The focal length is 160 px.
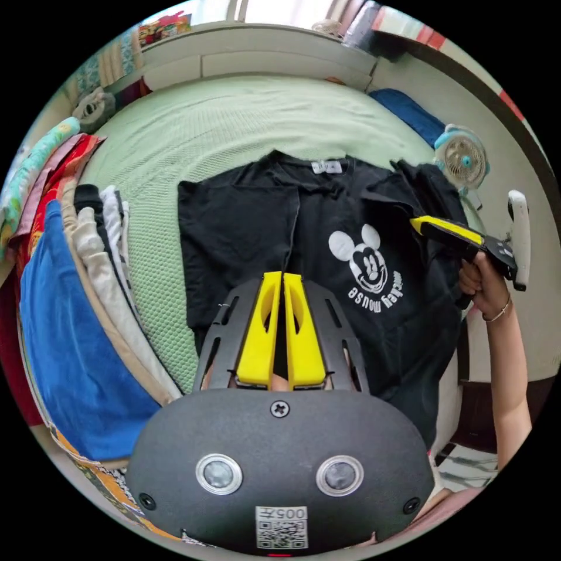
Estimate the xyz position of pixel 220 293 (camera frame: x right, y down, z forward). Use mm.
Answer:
(-69, 15, 180)

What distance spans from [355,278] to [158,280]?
0.257 meters

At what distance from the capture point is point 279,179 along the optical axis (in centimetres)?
22.4

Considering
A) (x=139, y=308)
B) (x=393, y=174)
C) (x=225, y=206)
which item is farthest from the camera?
(x=393, y=174)

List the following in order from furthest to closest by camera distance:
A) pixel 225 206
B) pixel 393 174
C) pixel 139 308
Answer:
pixel 393 174
pixel 225 206
pixel 139 308

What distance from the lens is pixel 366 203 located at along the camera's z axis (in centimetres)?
23.9

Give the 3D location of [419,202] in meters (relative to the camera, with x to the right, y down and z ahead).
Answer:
(0.301, -0.172, 0.255)

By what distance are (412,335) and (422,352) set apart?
1.99 inches

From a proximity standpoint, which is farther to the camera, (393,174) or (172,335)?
(393,174)

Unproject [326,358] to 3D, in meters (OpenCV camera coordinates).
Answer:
(0.021, 0.035, 0.067)

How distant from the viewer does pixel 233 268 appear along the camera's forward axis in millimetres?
185

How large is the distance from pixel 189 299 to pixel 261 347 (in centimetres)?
13.2

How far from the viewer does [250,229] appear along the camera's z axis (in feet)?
0.664

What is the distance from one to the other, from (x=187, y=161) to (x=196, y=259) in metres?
0.194

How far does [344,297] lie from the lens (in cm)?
20.5

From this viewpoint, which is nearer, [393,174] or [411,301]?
[411,301]

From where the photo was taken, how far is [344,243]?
222 mm

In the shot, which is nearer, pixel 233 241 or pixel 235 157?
pixel 233 241

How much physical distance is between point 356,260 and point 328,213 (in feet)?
0.266

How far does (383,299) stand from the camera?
0.212 meters

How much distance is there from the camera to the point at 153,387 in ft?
0.369

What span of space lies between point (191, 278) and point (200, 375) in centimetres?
13.9

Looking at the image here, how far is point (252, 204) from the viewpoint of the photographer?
21.1cm
